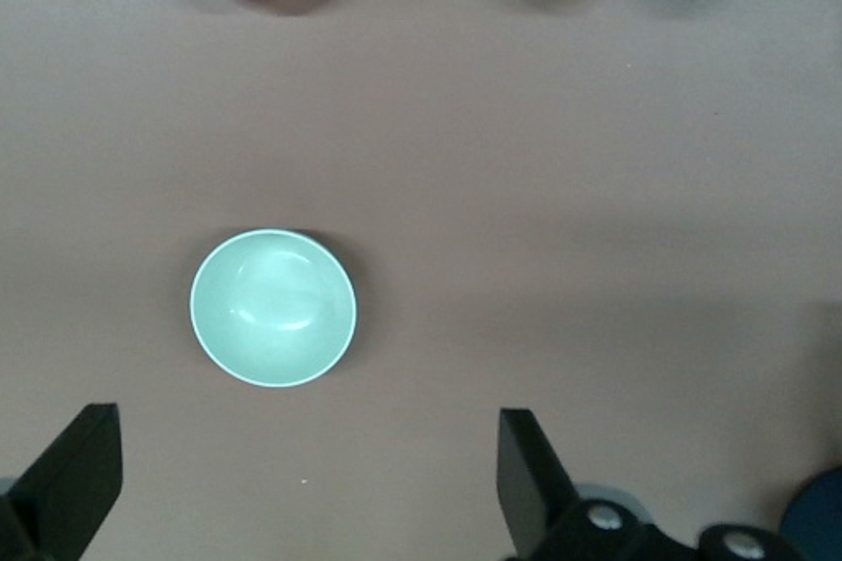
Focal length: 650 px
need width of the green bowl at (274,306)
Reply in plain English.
5.3 inches, roughly.
